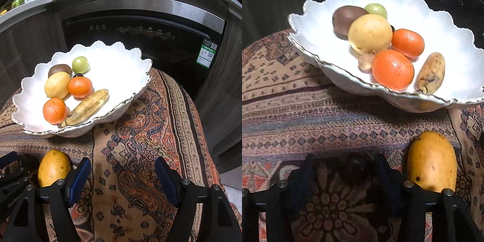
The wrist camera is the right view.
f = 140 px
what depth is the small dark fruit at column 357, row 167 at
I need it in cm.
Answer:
It's 12.1 cm away.
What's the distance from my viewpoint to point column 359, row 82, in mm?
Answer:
The camera is 88 mm from point column 359, row 82.
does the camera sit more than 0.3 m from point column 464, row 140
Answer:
Nope
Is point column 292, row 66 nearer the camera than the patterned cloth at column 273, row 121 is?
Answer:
Nope
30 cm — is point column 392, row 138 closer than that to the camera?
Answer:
Yep
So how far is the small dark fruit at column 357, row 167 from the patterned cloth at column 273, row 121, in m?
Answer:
Roughly 0.103 m.
